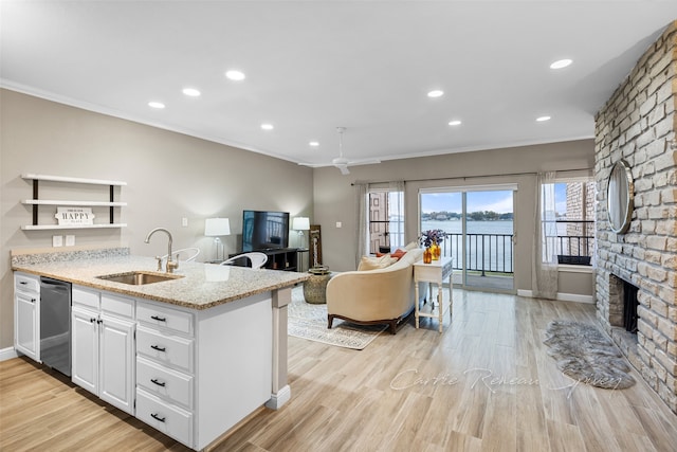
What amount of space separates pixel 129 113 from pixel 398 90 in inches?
128

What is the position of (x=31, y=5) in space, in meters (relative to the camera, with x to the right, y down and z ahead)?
(-1.91, -1.37, 2.00)

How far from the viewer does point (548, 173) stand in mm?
5410

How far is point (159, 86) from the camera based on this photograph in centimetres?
319

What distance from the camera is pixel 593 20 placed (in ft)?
7.15

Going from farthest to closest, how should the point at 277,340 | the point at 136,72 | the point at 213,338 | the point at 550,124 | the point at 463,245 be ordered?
the point at 463,245
the point at 550,124
the point at 136,72
the point at 277,340
the point at 213,338

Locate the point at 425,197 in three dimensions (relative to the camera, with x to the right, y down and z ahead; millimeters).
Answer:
(1784, -584, 6574)

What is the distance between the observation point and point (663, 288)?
2.36 m

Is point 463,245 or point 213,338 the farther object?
point 463,245

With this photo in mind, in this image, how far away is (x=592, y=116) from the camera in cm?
421

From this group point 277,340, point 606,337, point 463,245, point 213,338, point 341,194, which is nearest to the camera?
point 213,338

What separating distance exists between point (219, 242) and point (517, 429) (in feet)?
15.0

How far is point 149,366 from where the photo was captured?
199 centimetres

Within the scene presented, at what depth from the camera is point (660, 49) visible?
7.81 ft

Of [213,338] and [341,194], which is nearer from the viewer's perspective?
[213,338]

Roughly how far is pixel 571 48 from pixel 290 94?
99.3 inches

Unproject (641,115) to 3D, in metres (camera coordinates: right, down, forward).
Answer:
(2.58, -0.94, 2.73)

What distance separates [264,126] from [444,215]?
386cm

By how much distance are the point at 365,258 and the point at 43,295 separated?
130 inches

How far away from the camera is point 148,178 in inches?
168

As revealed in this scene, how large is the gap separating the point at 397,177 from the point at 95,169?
16.7ft

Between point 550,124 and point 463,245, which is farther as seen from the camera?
point 463,245

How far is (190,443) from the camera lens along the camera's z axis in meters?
1.81
